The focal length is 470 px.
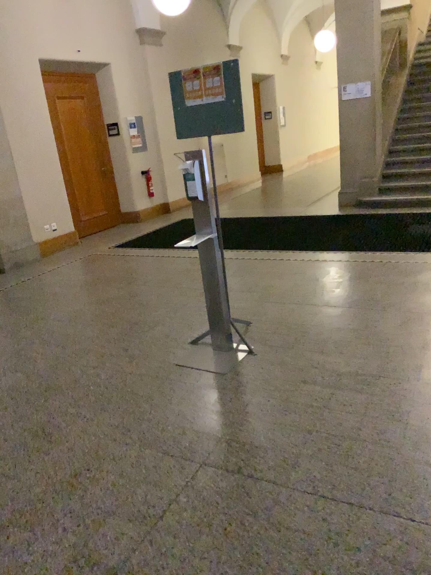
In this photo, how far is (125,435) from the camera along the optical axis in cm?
245

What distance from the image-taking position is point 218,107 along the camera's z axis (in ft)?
9.48

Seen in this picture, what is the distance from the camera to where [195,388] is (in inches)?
111

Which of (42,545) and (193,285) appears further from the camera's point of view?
(193,285)

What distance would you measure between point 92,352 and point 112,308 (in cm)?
91

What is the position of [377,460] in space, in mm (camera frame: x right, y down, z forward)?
(706, 778, 2061)

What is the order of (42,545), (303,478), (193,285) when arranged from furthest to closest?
(193,285)
(303,478)
(42,545)

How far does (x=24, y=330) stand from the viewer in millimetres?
4062

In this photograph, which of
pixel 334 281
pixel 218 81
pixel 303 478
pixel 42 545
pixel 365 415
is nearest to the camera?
pixel 42 545

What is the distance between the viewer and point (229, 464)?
215cm

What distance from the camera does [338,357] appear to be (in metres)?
2.98

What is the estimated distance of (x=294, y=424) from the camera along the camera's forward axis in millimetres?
2381

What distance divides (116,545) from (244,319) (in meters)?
2.14

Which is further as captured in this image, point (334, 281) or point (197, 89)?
point (334, 281)

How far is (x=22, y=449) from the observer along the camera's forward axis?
8.09ft

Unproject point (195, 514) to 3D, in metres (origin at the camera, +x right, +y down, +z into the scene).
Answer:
(-0.08, 0.93, 1.89)

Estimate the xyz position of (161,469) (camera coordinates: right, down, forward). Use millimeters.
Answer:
(-242, 863, 2176)

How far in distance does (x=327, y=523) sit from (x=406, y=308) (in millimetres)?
2165

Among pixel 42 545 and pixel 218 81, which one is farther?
pixel 218 81

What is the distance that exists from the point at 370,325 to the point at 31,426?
2.29 m

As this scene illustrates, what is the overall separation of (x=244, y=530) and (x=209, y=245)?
1734 mm

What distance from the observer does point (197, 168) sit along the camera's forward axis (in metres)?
2.83

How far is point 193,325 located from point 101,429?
1.35 m
